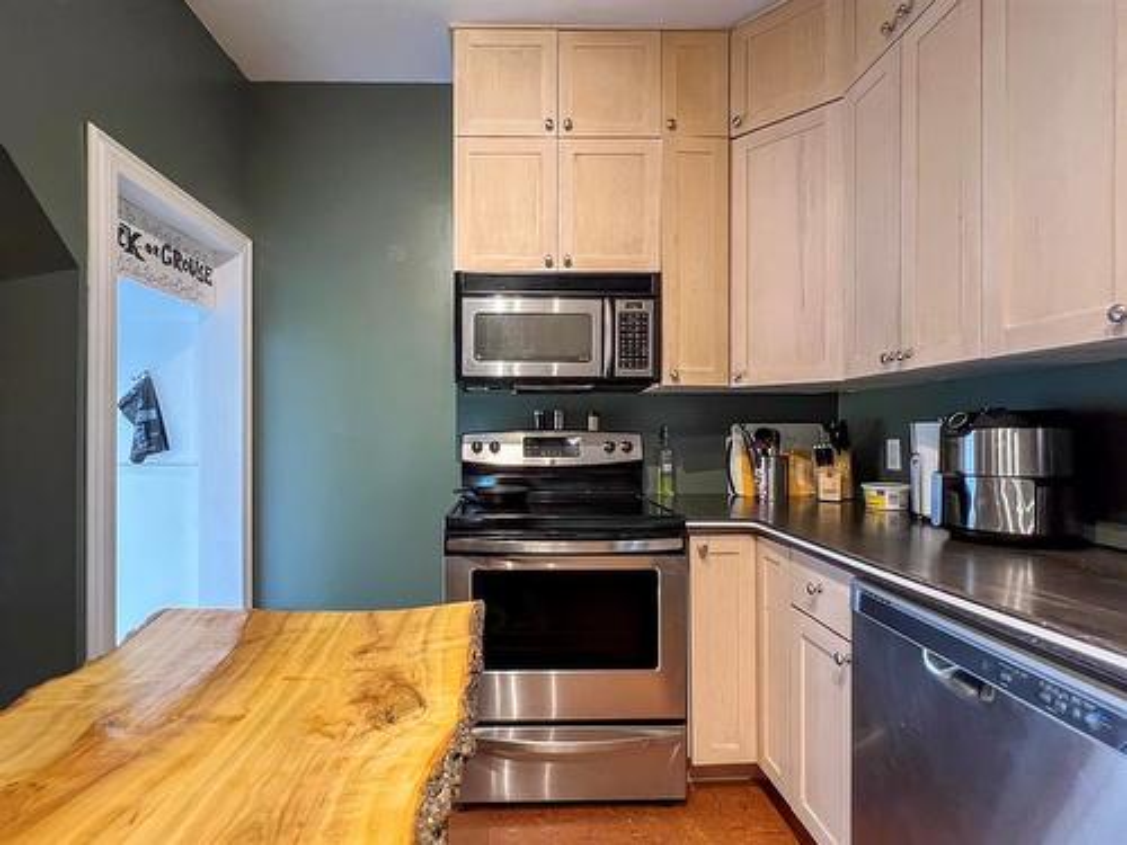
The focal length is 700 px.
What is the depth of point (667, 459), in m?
2.82
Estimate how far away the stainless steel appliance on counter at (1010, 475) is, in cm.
156.1
